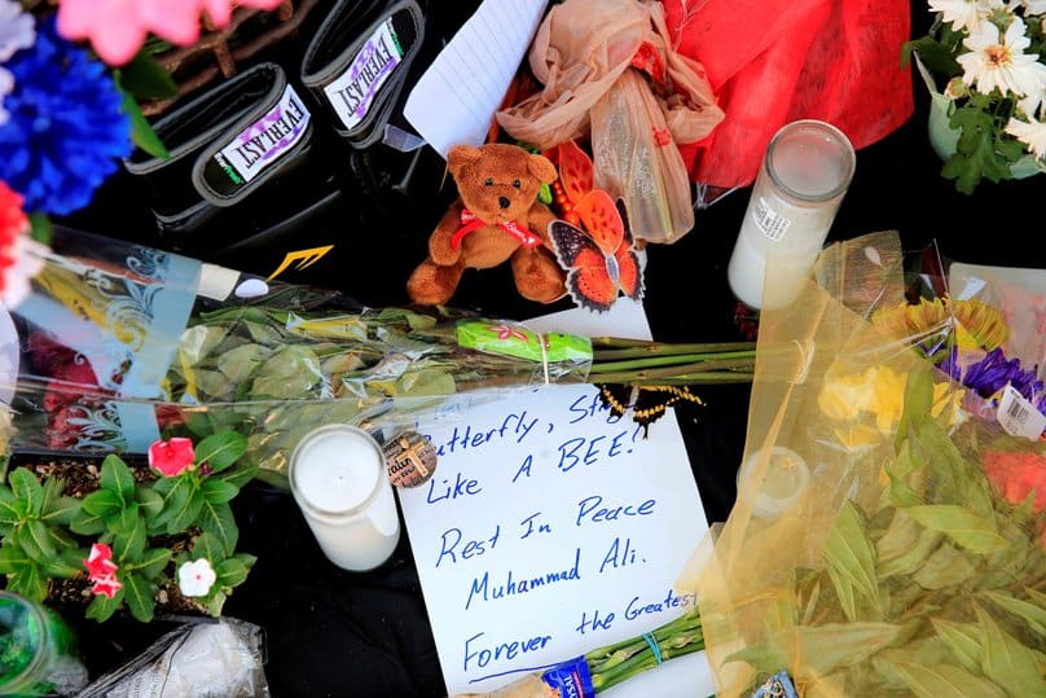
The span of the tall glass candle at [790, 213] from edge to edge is 64 mm.
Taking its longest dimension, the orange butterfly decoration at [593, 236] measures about 129 mm.
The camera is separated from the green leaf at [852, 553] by 968 mm.
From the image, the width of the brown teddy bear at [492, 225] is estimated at 99 mm.
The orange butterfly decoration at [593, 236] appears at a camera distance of 1164 mm.
